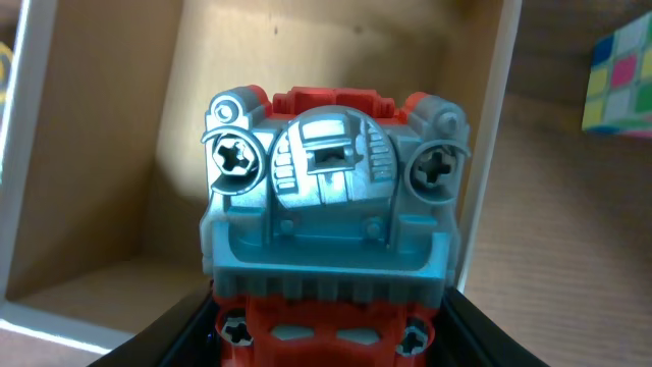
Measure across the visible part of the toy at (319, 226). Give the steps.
Actual size ~ 5.4 cm
Endpoints: (201, 225), (456, 228)
Apparent size = sqrt((456 - 201)**2 + (228 - 225)**2) = 255 px
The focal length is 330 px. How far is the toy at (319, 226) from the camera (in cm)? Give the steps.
Depth = focal length * actual size / apparent size = 330 * 5.4 / 255 = 7.0 cm
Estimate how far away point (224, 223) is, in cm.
6.9
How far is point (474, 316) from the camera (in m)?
0.068
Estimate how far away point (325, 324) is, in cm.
7.0
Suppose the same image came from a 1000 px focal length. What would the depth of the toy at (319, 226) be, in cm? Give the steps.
Depth = focal length * actual size / apparent size = 1000 * 5.4 / 255 = 21.2 cm
